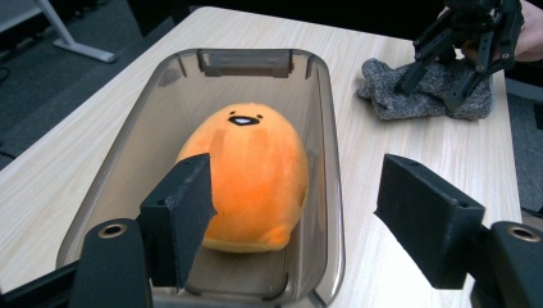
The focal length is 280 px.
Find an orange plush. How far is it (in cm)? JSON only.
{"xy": [247, 176], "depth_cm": 21.9}
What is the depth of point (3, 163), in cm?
126.0
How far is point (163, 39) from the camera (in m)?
0.549
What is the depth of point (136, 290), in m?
0.048
